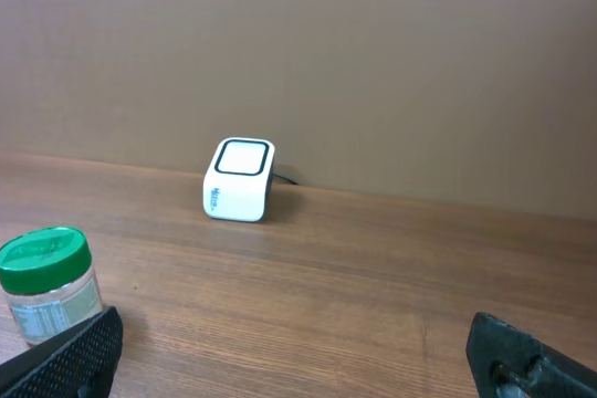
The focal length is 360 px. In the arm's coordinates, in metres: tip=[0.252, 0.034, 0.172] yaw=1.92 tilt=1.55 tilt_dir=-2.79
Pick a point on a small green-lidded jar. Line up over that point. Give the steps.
Small green-lidded jar: at (44, 269)
Where the gripper would land: below the image
Gap right in the image ~ -0.181 m
Gap up in the image ~ 0.145 m
Image right, in the arm's axes = (cos(yaw), sin(yaw)) = (cos(1.92), sin(1.92)) = (-0.342, 0.940)
Image up, in the arm's axes = (-sin(yaw), cos(yaw)) = (-0.940, -0.342)
Move = gap right * image right + gap up * image up = -0.181 * (-0.342, 0.940) + 0.145 * (-0.940, -0.342) = (-0.074, -0.220) m
Goal = tip + move = (0.252, 0.034) + (-0.074, -0.220) = (0.178, -0.186) m
Length of the move = sqrt((-0.074)**2 + (-0.220)**2) = 0.232 m
Lined up before moving (within 0.02 m)? 0.232 >= 0.02, so no
